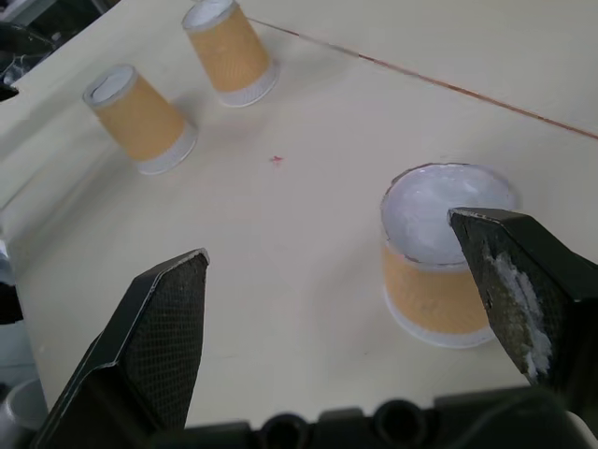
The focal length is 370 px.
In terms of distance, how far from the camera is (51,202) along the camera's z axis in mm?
390

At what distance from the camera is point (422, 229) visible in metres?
0.151

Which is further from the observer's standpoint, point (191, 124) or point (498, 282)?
point (191, 124)

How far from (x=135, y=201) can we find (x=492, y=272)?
331mm

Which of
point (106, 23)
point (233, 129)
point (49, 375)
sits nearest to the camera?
point (49, 375)

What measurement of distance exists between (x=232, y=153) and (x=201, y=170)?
0.108 ft

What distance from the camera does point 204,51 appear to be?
13.08 inches

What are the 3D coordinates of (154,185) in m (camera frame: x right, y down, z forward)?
(-0.134, -0.037, 0.353)

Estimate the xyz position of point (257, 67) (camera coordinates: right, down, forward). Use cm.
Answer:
(-3.5, -14.9, 35.1)

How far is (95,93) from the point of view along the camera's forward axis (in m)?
0.315

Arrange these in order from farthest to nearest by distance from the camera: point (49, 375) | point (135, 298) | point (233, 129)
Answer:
point (233, 129)
point (49, 375)
point (135, 298)

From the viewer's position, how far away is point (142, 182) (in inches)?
14.19

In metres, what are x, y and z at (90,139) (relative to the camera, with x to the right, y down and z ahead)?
(-0.245, -0.102, 0.439)

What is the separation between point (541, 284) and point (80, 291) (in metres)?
0.331

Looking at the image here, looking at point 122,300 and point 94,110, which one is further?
point 94,110

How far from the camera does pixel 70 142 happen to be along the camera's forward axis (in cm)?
45.2

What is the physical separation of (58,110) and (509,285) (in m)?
0.608

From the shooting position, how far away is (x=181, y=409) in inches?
2.91

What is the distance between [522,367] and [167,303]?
0.072 meters

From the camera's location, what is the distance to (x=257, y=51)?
0.347 metres

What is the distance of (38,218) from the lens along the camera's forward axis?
379mm

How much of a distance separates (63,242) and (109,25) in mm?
495

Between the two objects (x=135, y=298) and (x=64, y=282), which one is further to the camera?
(x=64, y=282)
